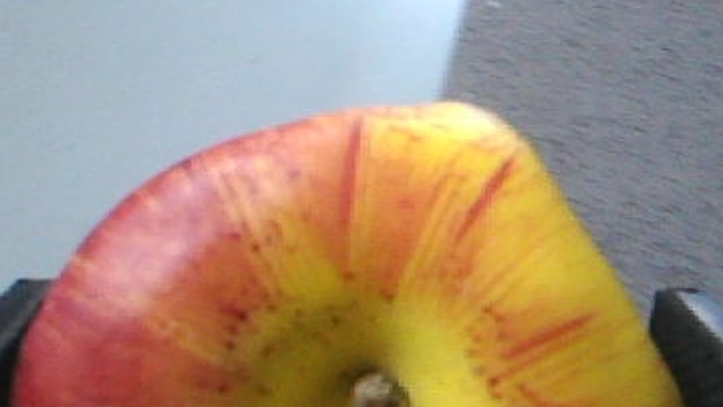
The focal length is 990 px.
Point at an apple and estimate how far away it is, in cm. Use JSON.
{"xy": [341, 379], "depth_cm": 9.9}
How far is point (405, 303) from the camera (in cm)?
9.8
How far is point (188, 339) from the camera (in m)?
0.094
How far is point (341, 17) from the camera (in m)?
1.906
